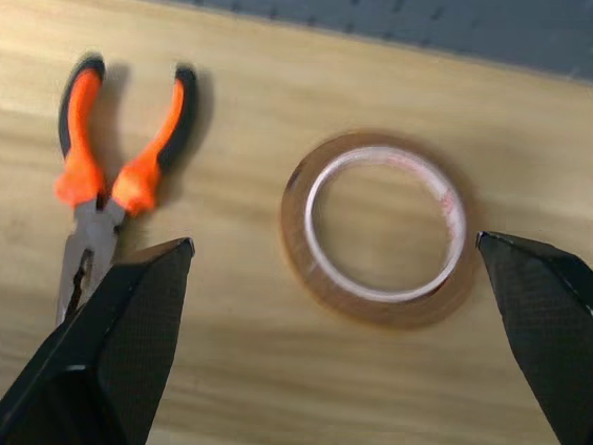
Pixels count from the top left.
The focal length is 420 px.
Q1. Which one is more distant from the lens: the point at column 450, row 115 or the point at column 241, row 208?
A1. point at column 450, row 115

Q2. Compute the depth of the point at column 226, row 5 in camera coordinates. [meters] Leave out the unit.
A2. 0.264

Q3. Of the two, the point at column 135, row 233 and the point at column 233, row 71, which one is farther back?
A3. point at column 233, row 71

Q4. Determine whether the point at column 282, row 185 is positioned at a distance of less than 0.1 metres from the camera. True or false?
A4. False

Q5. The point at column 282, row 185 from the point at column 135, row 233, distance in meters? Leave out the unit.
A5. 0.078

